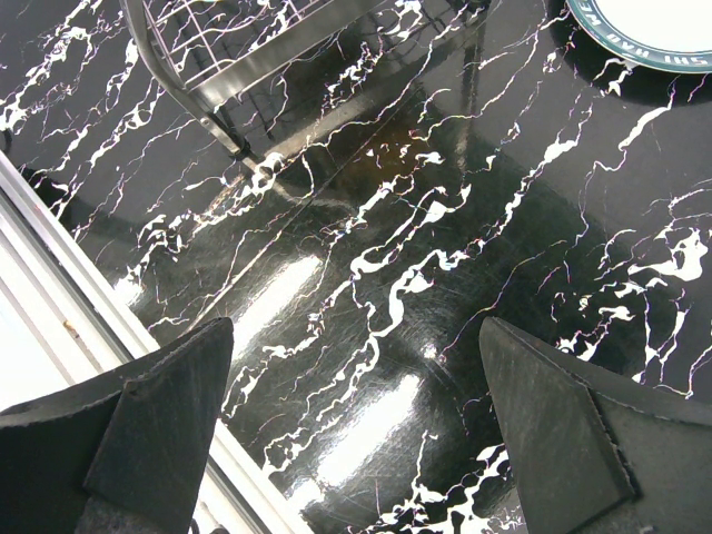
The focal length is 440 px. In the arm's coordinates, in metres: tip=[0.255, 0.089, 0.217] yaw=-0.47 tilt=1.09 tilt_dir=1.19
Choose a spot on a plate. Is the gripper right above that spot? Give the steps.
Plate: at (659, 33)
Going straight down, the gripper lands at: (405, 348)
Gap right in the image ≈ 0.212 m
Gap up in the image ≈ 0.245 m
Image right, in the arm's axes = (cos(yaw), sin(yaw)) = (cos(-0.47), sin(-0.47)) = (0.892, -0.453)
Image up, in the arm's axes = (-sin(yaw), cos(yaw)) = (0.453, 0.892)
Move = gap right × image right + gap up × image up = 0.212 × (0.892, -0.453) + 0.245 × (0.453, 0.892) = (0.300, 0.123) m
Goal = tip + move = (0.255, 0.089) + (0.300, 0.123) = (0.555, 0.212) m
Length of the move = √(0.300² + 0.123²) = 0.324 m
Lined up (within 0.02 m)? 0.324 ≥ 0.02, so no
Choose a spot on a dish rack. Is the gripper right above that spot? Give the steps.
Dish rack: at (206, 49)
Going straight down, the gripper lands at: (405, 348)
Gap right in the image ≈ -0.192 m
Gap up in the image ≈ 0.302 m
Image right, in the arm's axes = (cos(yaw), sin(yaw)) = (cos(-0.47), sin(-0.47)) = (0.892, -0.453)
Image up, in the arm's axes = (-sin(yaw), cos(yaw)) = (0.453, 0.892)
Move = gap right × image right + gap up × image up = -0.192 × (0.892, -0.453) + 0.302 × (0.453, 0.892) = (-0.034, 0.356) m
Goal = tip + move = (0.255, 0.089) + (-0.034, 0.356) = (0.221, 0.445) m
Length of the move = √((-0.034)² + 0.356²) = 0.358 m
Lined up (within 0.02 m)? 0.358 ≥ 0.02, so no
